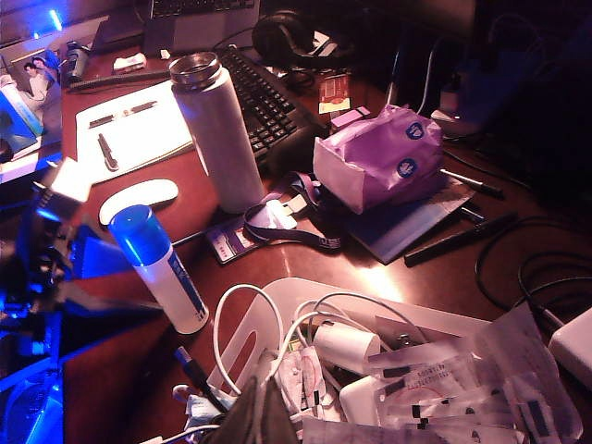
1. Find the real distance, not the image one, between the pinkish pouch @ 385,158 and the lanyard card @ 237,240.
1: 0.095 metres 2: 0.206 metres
2
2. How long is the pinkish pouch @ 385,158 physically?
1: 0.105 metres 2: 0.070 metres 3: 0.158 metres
3
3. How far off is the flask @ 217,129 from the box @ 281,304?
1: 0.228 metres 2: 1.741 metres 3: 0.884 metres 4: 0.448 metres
1
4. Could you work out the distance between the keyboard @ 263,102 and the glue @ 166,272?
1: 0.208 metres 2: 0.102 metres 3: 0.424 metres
3
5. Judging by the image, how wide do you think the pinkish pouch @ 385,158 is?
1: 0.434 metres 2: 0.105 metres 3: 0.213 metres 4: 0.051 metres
2
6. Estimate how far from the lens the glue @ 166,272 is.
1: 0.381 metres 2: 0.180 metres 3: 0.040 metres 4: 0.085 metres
1
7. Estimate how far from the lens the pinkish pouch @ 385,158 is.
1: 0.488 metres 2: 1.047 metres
1
